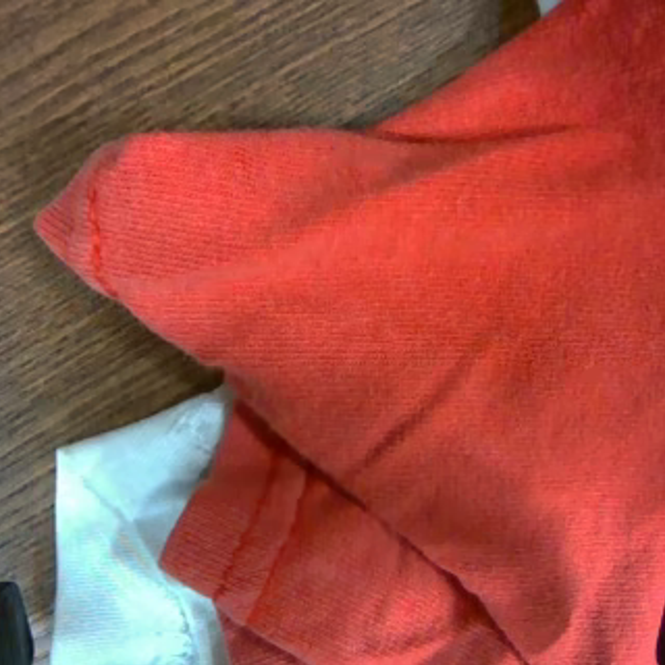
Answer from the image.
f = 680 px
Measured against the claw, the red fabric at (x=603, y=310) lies right.
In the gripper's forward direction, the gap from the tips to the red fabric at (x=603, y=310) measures 0.03 metres.
